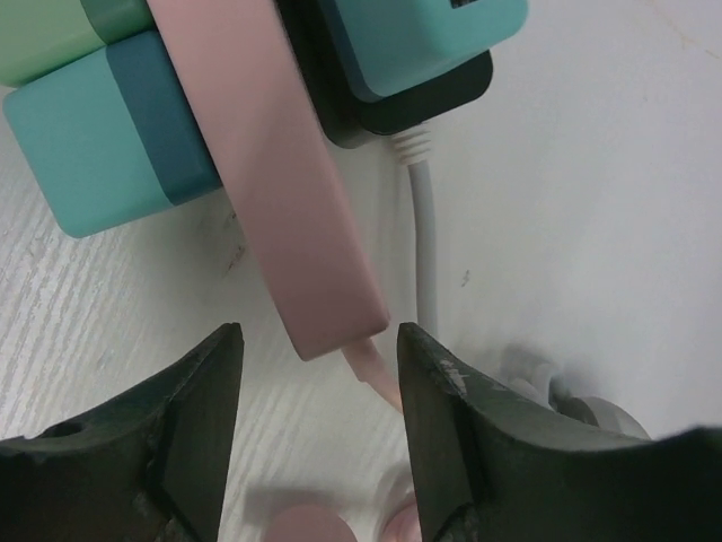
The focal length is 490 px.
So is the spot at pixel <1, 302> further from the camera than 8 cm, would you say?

Yes

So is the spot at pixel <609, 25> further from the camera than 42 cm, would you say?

No

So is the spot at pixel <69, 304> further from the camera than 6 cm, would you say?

Yes

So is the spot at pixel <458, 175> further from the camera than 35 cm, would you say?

No

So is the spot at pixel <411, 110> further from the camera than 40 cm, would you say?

No

